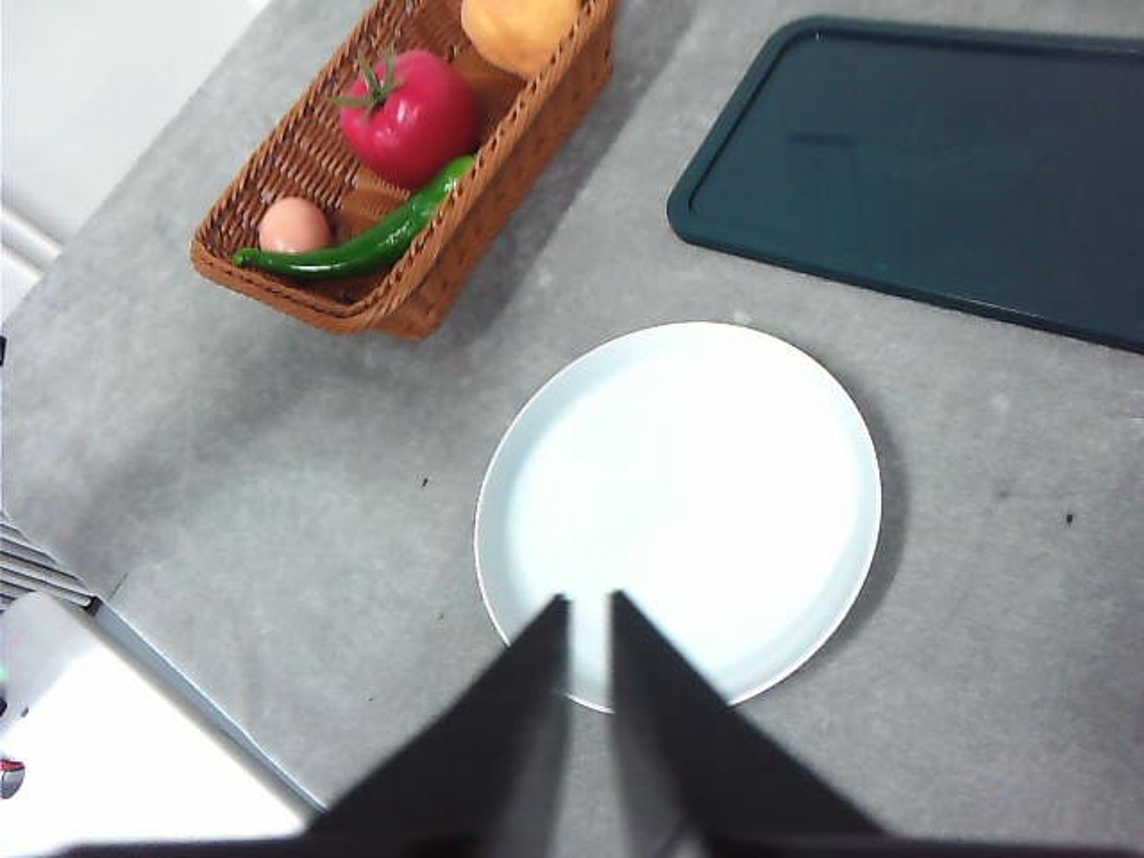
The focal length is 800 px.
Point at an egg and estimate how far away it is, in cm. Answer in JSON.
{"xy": [295, 226], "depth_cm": 54.0}
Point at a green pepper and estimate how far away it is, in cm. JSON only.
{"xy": [360, 242], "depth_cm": 49.8}
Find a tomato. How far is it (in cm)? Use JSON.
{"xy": [413, 111], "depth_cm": 49.0}
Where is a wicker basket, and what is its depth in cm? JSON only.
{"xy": [469, 235], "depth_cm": 47.3}
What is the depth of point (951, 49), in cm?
43.2
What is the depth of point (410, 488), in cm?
44.0
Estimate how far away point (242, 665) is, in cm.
42.8
